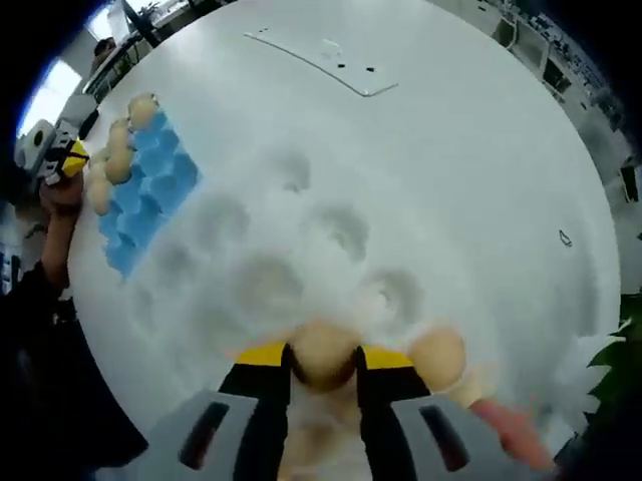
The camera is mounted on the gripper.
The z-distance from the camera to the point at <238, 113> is 17.8 cm.
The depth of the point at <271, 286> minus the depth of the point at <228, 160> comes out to -2.5 cm.
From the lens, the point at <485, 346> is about 14.3 cm away.
